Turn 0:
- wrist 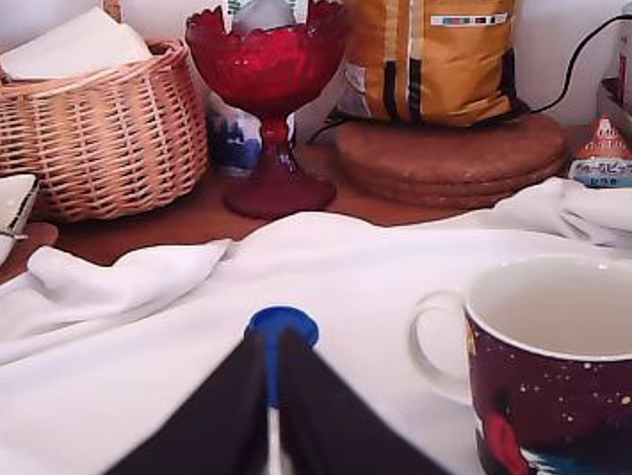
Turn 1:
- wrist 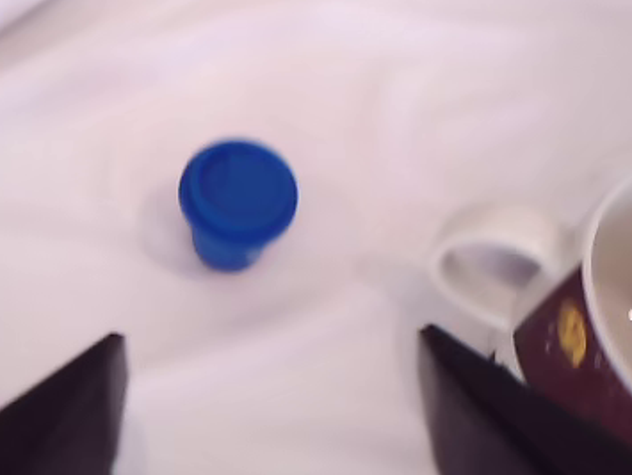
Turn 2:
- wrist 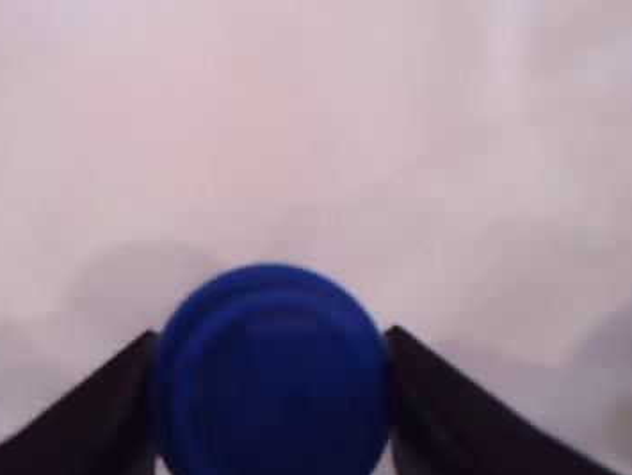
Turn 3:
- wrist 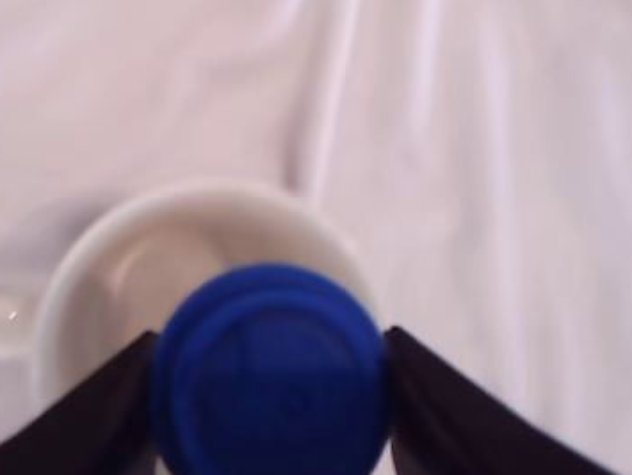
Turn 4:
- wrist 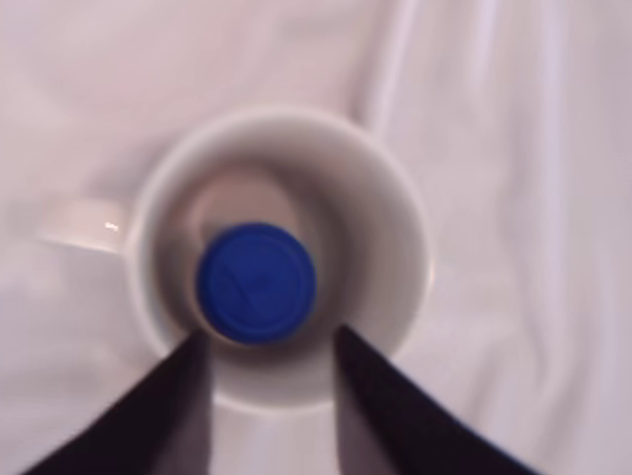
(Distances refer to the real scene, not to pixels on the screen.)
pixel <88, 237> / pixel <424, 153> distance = 130 mm
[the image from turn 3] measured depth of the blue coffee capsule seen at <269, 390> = 116 mm
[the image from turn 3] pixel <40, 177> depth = 253 mm
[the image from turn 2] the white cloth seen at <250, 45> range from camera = 185 mm
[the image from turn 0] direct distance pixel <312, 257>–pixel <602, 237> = 183 mm
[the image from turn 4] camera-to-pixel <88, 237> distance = 279 mm
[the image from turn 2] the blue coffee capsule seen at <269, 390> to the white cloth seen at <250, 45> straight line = 99 mm
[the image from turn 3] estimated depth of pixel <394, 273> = 291 mm
